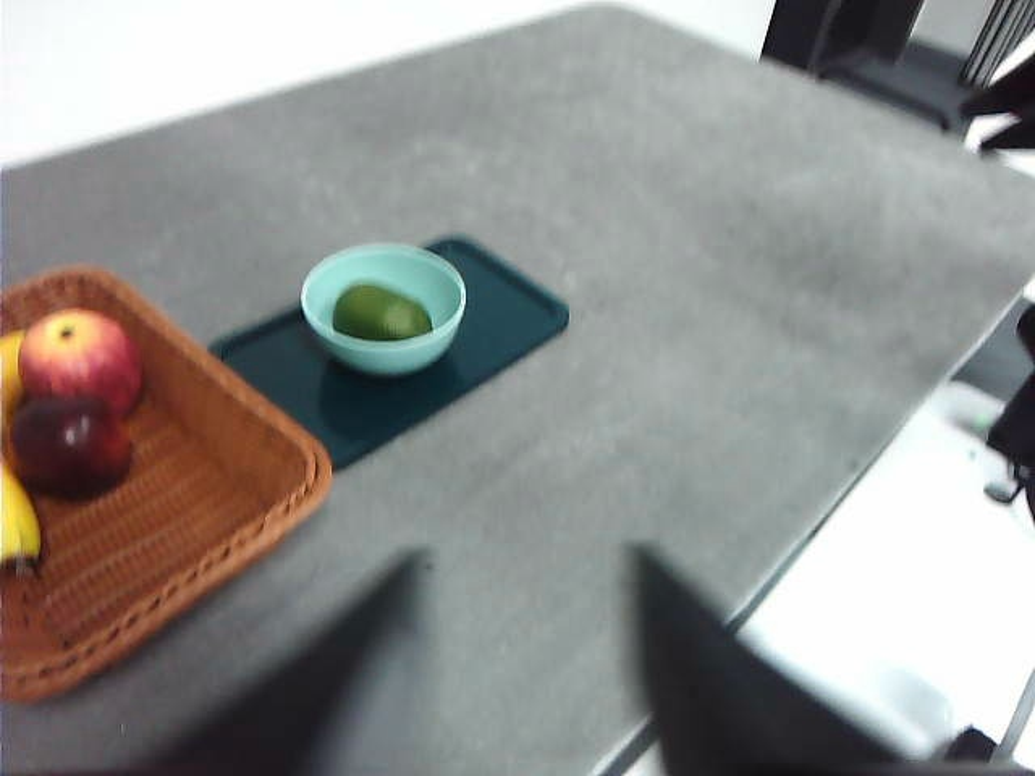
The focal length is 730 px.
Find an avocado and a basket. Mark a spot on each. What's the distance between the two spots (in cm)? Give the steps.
Avocado: pixel (384, 312), depth ≈ 55.2 cm
Basket: pixel (180, 503), depth ≈ 47.0 cm
Difference across the image ≈ 17.2 cm
Depth difference = 55.2 - 47.0 = 8.2 cm
Total distance = sqrt(difference across the image^2 + depth difference^2) = sqrt(17.2^2 + 8.2^2) = 19.1 cm
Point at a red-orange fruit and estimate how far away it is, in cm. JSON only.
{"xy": [78, 358], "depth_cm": 46.3}
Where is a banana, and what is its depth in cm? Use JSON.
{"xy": [16, 518], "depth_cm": 41.3}
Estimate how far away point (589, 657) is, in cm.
43.0
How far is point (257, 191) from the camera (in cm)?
74.3
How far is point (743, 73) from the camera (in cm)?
105.0
